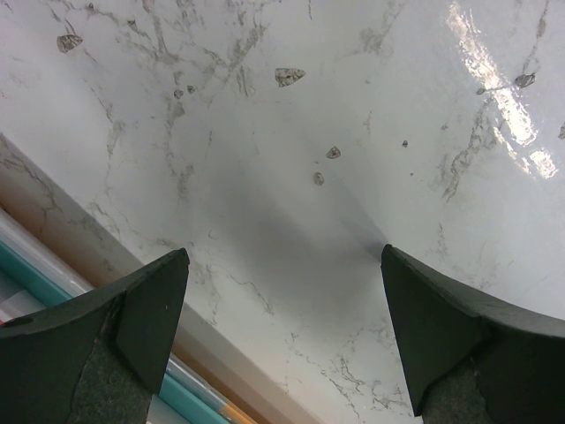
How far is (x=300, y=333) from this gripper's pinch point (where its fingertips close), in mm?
49

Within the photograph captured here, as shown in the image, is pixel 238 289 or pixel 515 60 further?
pixel 238 289

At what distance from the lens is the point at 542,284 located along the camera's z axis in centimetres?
14.9

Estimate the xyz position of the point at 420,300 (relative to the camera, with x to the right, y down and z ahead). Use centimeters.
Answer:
(4.1, 2.7, 10.7)

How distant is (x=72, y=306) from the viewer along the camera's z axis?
86 millimetres

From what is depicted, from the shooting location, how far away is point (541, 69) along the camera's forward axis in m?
0.12

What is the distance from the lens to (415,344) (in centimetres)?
11.1

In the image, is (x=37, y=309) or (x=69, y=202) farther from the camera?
(x=69, y=202)

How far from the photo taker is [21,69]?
5.40 inches

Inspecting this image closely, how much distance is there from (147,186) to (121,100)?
0.121 feet

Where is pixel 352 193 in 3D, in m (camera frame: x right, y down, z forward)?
(0.027, -0.008, 0.142)

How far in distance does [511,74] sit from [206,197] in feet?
0.41

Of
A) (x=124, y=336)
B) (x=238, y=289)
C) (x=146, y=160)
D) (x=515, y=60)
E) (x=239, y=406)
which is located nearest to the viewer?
(x=124, y=336)

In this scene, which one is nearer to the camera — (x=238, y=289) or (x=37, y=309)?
(x=37, y=309)

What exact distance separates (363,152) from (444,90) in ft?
0.12

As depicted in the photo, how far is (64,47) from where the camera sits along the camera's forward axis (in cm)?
13.2

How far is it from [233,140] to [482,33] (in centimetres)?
9.6

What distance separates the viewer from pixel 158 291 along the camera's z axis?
0.378ft

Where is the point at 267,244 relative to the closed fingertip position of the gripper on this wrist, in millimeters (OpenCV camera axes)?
(-7, -5, 7)

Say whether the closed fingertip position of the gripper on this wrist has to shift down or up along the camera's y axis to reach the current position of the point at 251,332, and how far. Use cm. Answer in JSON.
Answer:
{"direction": "down", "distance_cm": 4.3}

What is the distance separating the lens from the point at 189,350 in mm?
187

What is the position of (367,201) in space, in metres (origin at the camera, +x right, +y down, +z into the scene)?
(0.033, -0.005, 0.143)

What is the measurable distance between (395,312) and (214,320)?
0.09 m

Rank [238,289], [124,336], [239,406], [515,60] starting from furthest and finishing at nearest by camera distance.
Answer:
[239,406]
[238,289]
[515,60]
[124,336]

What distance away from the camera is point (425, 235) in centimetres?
14.6

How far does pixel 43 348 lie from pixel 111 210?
0.11 meters

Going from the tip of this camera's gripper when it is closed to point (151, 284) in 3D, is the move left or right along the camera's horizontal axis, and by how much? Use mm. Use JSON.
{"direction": "left", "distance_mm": 41}
